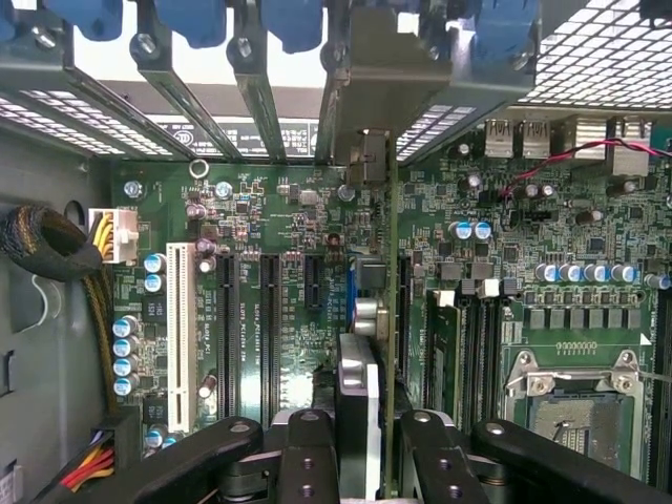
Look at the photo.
Operator: depth of the green motherboard @ 263,210
Robot: 19.7 cm
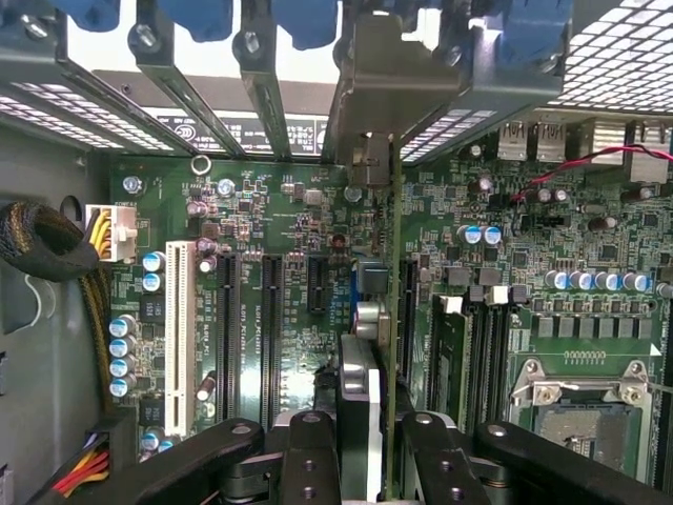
Operator: depth of the motherboard @ 272,221
Robot: 19.2 cm
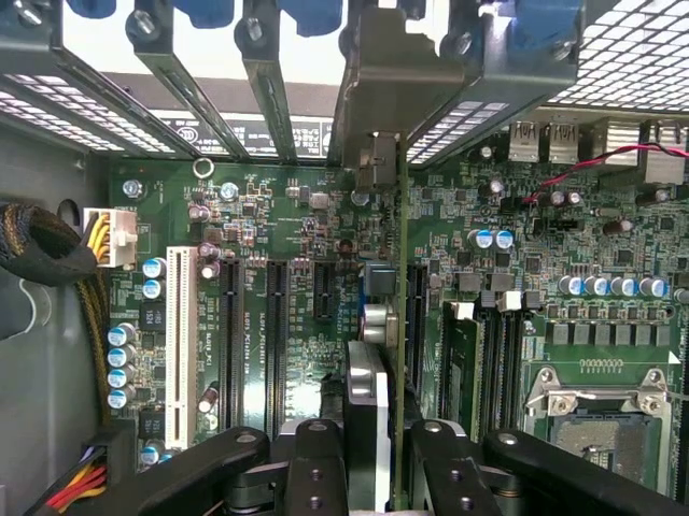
Operator: depth of the spot at 289,226
Robot: 19.1 cm
